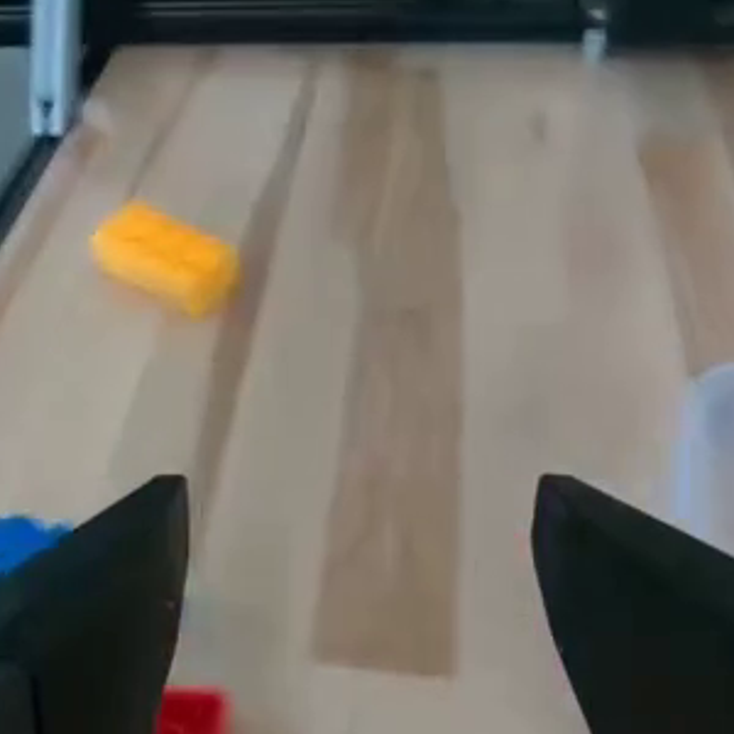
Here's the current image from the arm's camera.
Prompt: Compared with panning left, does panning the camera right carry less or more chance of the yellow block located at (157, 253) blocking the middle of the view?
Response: Less

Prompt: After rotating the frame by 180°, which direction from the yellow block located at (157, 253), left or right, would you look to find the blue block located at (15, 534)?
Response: Right

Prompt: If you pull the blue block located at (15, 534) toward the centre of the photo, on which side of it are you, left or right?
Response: Right

